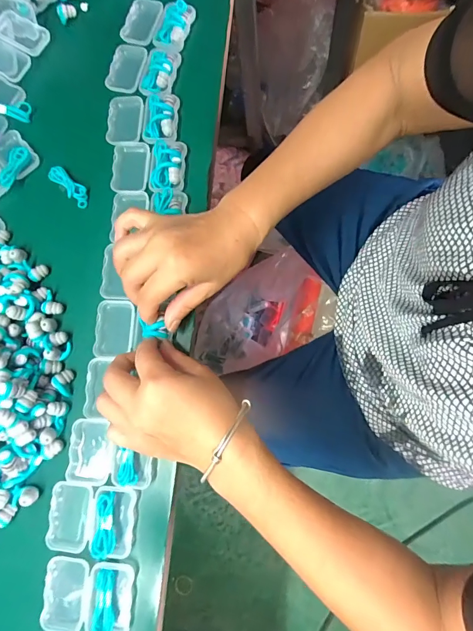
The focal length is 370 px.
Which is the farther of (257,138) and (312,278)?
(257,138)

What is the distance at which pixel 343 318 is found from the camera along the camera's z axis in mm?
443

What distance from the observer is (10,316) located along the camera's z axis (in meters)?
0.347

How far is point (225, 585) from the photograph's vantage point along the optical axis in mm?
974

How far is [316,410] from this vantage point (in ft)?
1.646

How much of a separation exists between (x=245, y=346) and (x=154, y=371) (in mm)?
567

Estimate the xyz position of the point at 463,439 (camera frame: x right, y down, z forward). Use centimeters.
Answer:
(16.9, 9.2, 27.5)

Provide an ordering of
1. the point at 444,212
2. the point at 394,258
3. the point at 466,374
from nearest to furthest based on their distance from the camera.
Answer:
1. the point at 466,374
2. the point at 444,212
3. the point at 394,258

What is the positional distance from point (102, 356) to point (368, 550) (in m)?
0.267

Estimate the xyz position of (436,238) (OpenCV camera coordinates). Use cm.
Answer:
(16.5, -6.3, 30.3)

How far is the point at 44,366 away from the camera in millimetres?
347

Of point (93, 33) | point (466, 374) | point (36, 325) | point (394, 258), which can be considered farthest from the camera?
point (93, 33)

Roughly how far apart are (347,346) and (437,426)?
14.4 cm

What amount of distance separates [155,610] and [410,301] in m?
0.343

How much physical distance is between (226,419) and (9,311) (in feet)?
0.767

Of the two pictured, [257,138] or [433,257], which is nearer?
[433,257]

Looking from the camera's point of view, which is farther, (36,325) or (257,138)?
(257,138)

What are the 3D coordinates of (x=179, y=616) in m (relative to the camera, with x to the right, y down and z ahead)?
(-0.147, 0.775, 0.950)

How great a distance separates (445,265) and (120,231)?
0.270 m

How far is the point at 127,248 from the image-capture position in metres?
0.309

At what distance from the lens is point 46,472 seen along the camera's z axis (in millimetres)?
348

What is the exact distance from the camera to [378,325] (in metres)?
0.388

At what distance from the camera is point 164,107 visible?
1.274ft
